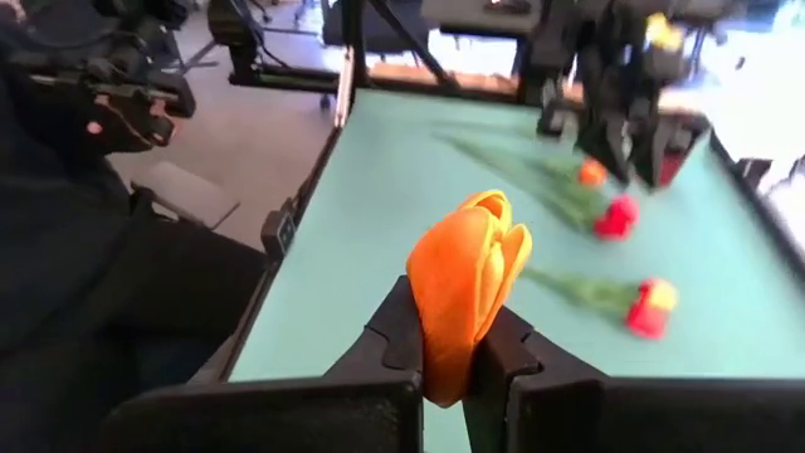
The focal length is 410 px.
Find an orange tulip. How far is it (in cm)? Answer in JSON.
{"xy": [468, 302], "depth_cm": 7.8}
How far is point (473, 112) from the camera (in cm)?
83.9
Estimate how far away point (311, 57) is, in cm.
279.5
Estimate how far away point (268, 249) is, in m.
0.547
